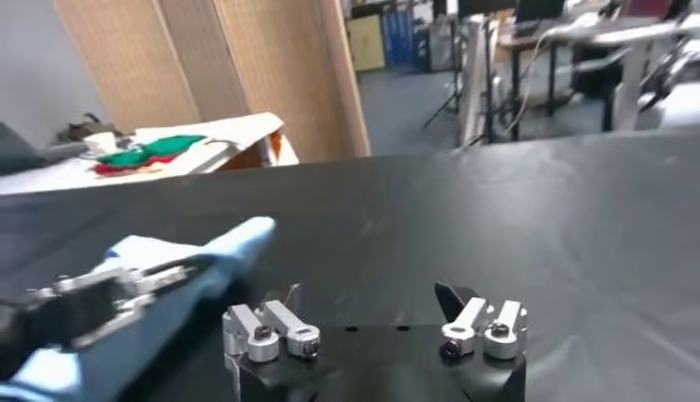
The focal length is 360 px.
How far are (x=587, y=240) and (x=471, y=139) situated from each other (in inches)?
89.31

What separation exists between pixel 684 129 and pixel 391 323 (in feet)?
1.707

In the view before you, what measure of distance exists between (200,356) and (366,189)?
326mm

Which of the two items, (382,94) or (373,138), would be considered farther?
(382,94)

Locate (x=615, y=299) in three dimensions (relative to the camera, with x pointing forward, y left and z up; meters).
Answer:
(0.280, -0.206, -0.073)

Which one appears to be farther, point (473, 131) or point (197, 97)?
point (473, 131)

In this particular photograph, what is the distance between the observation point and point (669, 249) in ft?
1.032

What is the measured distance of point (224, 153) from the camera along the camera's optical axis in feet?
3.512

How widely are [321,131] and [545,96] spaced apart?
2.446 metres

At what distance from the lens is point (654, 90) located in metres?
1.524

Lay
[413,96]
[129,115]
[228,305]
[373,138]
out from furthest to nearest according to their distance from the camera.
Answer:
[413,96]
[373,138]
[129,115]
[228,305]

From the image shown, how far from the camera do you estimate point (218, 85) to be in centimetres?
198.2

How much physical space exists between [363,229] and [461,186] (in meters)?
0.154

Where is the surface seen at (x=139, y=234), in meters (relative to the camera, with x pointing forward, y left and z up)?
(0.587, 0.349, -0.044)

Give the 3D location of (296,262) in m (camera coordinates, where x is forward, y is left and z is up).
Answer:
(0.420, 0.065, -0.065)

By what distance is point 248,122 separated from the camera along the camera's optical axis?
4.081 feet

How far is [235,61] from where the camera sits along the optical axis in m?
1.800

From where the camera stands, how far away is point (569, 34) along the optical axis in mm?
1466

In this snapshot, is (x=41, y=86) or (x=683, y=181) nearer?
(x=683, y=181)

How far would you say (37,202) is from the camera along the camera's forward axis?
882 mm

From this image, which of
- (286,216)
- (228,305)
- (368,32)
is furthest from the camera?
(368,32)

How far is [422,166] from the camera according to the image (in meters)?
0.583

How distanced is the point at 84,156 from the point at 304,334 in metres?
1.522
